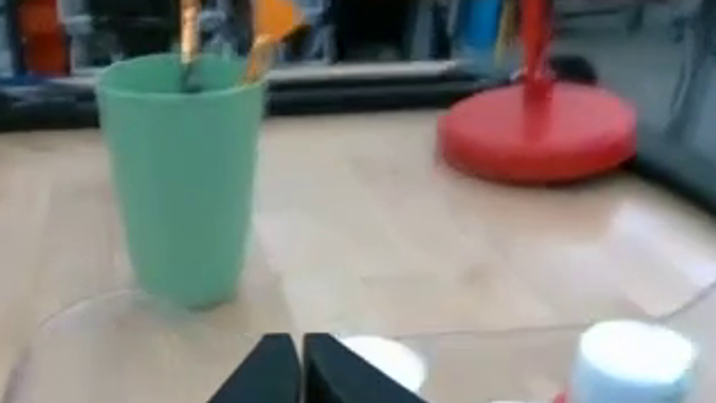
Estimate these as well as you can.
Of the spot at column 637, row 313 and the spot at column 338, row 3, the one sitting further away is the spot at column 338, row 3.
The distance between the lens and the spot at column 488, row 198 is 0.550 m.
From the lens, the spot at column 490, row 356 is about 0.376 m away.
Along the camera's viewing axis, the spot at column 490, row 392 is 0.350 m out.
